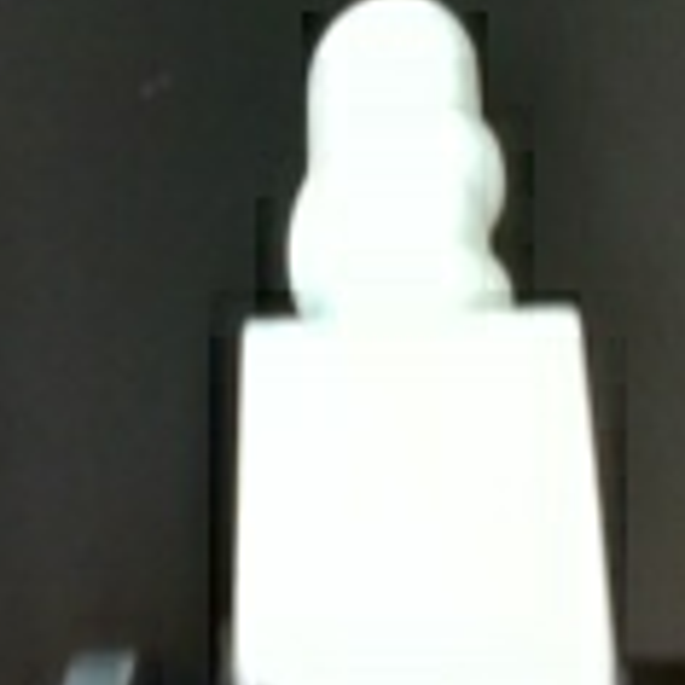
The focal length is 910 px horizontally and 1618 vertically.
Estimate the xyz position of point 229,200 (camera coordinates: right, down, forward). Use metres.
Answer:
(-0.016, -0.011, 0.125)

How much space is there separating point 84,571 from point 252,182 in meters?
0.036

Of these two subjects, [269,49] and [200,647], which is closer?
[200,647]

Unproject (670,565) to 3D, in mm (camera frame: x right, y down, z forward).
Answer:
(40, 15, 112)

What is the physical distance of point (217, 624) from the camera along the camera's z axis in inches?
4.36

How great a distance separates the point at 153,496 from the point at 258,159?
31 mm

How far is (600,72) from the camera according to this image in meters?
0.133

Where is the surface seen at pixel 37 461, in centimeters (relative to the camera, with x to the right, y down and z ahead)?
(-3.8, 0.8, 11.6)

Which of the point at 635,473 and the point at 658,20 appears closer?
the point at 635,473

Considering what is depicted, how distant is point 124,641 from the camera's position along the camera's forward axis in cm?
11.0

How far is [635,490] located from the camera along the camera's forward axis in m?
0.114

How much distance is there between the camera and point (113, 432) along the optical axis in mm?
116

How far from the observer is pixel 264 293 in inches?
4.82

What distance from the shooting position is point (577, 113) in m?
0.131

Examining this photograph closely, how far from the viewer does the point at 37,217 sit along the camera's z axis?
0.125 meters

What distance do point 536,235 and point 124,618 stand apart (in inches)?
2.39

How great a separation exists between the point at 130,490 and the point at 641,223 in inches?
2.78

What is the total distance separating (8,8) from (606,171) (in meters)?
0.088

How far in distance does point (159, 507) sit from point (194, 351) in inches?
0.49

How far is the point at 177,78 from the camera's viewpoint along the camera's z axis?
131 mm
